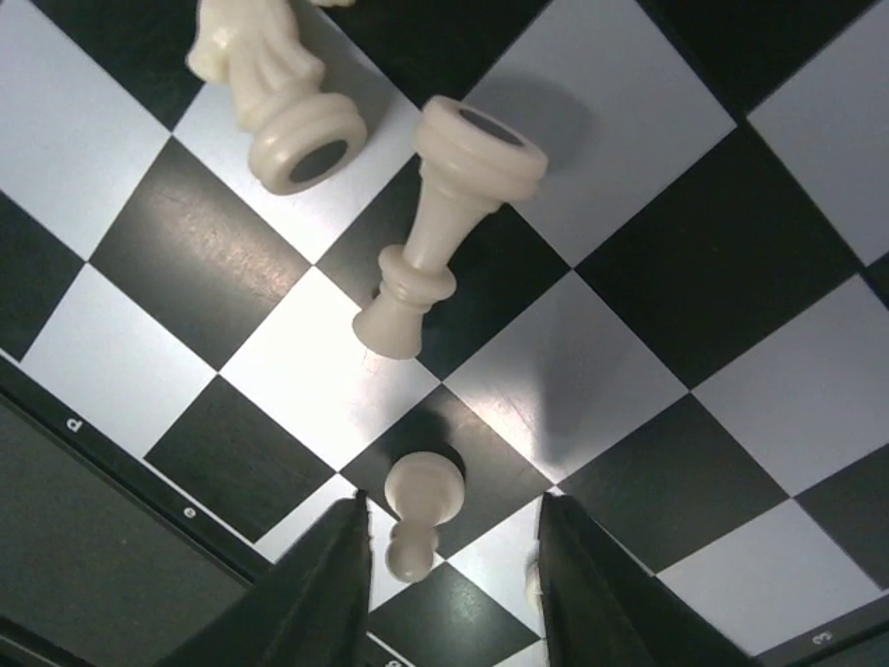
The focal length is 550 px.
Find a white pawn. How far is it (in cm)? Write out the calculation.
Position in the image: (424, 485)
Edge pixels: (425, 452), (425, 575)
Size in the image = 575 - 452 = 123 px
Real size ≈ 2.3 cm
Depth = focal length × real size / size in the image = 550 × 2.3 / 123 = 10.3 cm
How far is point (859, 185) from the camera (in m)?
0.08
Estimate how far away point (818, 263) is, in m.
0.09
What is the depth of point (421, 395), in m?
0.10
